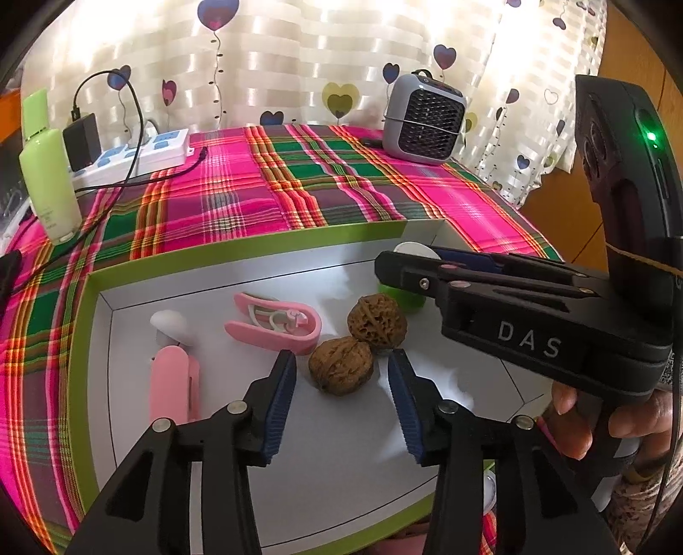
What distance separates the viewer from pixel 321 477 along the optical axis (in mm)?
95

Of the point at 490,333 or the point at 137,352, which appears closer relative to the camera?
the point at 490,333

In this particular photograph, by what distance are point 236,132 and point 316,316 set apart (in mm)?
346

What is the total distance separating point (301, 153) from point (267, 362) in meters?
0.27

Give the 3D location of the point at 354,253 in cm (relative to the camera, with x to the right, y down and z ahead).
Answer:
(0.9, -2.4, 17.1)

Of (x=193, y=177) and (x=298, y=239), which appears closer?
(x=298, y=239)

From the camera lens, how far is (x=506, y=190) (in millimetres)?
729

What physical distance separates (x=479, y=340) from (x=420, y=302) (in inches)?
3.51

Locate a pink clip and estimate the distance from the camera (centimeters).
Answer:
[275, 322], 12.5 centimeters

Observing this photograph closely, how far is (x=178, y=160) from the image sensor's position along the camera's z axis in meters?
0.23

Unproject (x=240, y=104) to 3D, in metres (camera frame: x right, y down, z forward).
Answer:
(-0.163, -0.301, 0.326)

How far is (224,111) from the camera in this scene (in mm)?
326

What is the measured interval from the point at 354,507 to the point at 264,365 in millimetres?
83

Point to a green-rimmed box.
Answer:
[238,251]

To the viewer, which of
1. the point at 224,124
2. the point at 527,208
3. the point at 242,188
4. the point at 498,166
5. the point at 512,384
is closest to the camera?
the point at 512,384

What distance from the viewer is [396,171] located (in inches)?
12.08

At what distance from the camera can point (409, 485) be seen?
98 mm

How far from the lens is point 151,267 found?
4.47 inches

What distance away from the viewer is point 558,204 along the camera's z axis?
67.8 centimetres
